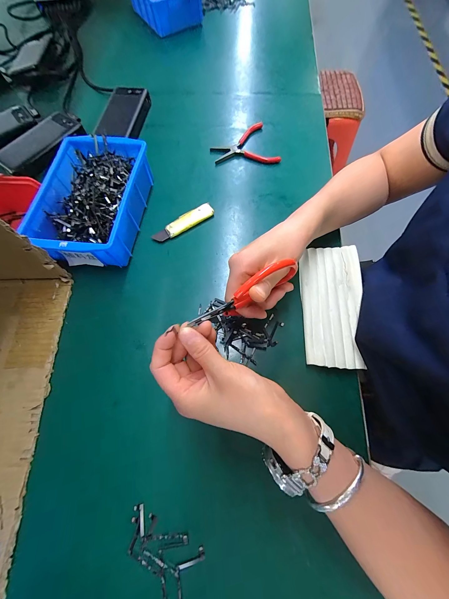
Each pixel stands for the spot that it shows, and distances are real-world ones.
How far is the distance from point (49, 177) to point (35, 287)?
0.168 metres

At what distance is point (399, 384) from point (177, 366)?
22.6cm

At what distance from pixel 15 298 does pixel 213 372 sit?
33.7 centimetres

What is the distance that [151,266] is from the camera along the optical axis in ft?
1.162

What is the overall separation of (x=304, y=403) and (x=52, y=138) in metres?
0.624

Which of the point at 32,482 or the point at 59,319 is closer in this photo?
the point at 32,482

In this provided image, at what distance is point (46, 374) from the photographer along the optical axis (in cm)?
30.1

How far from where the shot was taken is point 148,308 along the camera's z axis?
0.331 m

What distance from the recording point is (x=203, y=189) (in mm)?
414

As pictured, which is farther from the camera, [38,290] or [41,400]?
[38,290]

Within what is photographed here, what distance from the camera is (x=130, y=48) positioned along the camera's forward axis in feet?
2.017

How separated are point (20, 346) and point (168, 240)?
0.249 meters

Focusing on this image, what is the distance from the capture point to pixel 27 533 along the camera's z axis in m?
0.245

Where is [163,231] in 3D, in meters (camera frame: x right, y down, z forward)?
(-0.097, -0.109, 0.372)

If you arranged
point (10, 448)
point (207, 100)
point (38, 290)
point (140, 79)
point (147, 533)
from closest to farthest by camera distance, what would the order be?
1. point (147, 533)
2. point (10, 448)
3. point (38, 290)
4. point (207, 100)
5. point (140, 79)

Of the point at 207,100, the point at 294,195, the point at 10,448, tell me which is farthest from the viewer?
the point at 207,100

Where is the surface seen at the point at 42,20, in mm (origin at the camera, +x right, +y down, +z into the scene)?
(-558, -857, 716)

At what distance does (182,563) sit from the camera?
233 millimetres

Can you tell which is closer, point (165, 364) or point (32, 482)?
point (165, 364)

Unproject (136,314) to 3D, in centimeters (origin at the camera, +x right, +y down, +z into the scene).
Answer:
(-12.3, 2.2, 32.8)

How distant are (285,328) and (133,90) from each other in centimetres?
57.0

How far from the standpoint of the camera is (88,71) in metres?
0.594

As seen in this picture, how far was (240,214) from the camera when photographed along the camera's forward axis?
1.268ft
